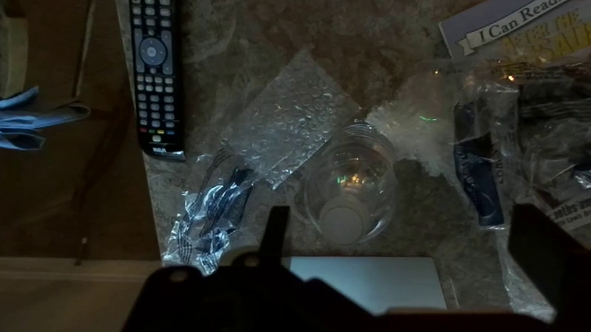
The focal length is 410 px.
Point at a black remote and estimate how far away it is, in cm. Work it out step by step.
Position in the image: (153, 52)
Edges: (133, 62), (179, 61)
Apparent span = sqrt((179 - 133)^2 + (62 - 61)^2) = 46 px
Physical span: about 4.6 cm
Distance = focal length * physical span / apparent span = 410 * 4.6 / 46 = 41.0 cm
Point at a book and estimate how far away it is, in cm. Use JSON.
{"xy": [547, 19], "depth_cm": 36.1}
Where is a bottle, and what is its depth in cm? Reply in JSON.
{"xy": [352, 186], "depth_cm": 26.0}
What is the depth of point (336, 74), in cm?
40.4
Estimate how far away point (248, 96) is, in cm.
42.4
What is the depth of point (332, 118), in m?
0.410
